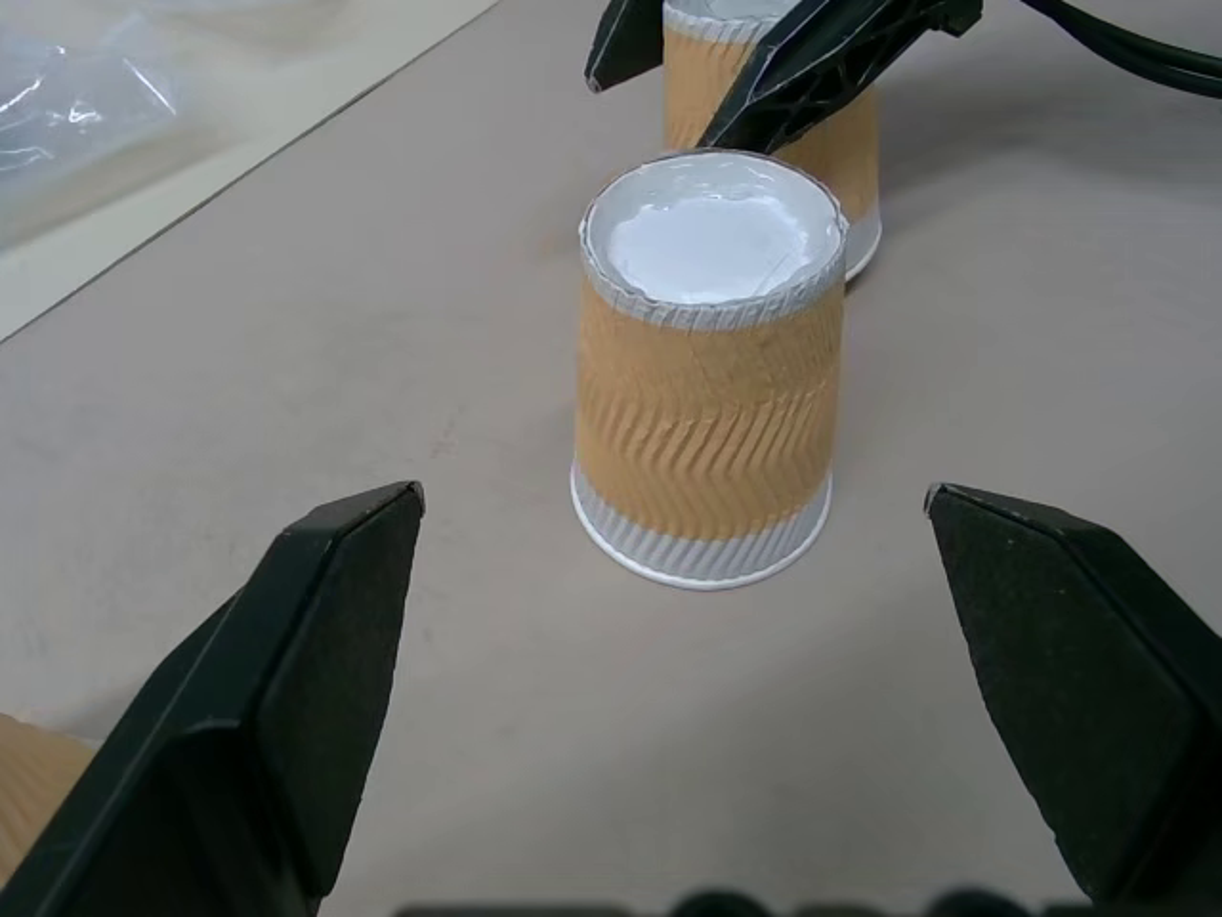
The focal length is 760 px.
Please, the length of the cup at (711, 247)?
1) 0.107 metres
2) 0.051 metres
1)
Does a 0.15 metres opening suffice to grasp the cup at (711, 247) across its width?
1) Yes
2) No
1)
